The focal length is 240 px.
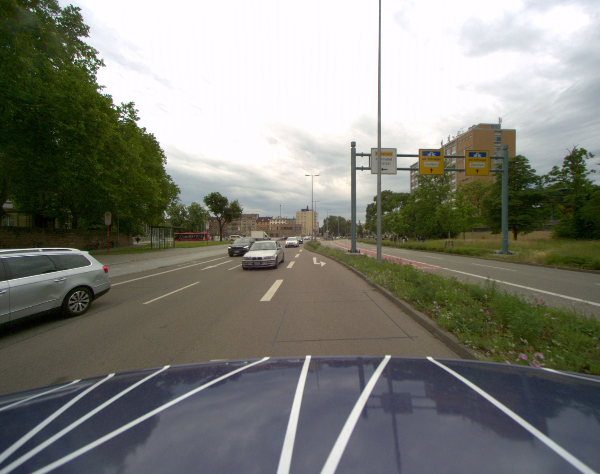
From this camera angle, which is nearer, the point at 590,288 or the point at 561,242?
the point at 590,288

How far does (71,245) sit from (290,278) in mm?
25940

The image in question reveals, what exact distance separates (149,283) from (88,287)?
435 cm

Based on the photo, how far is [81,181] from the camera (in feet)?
67.3

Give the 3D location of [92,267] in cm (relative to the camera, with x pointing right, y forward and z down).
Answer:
(-496, 584, 73)

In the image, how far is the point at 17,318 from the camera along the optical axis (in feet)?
13.9

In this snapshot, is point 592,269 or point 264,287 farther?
point 592,269

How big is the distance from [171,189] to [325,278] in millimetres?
35126

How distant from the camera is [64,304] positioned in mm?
4980

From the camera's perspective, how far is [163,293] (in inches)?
312

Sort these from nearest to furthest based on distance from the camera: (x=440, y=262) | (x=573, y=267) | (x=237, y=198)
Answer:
(x=573, y=267)
(x=440, y=262)
(x=237, y=198)

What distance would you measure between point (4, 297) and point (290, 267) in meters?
9.73

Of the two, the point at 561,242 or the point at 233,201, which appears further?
the point at 233,201

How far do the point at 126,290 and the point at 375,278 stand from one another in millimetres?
8742

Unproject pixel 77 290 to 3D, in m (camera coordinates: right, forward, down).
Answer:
(-4.78, 5.26, 1.16)

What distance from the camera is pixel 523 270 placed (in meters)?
11.4

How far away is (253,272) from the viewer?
1155 centimetres

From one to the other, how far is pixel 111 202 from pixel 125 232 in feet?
76.8

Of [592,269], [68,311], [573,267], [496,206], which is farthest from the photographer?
[496,206]

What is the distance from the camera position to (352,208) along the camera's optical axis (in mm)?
15398

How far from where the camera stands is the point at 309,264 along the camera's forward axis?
1424 cm

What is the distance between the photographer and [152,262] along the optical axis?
1718 cm

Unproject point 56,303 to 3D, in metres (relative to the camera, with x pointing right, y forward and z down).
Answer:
(-4.79, 4.83, 1.31)
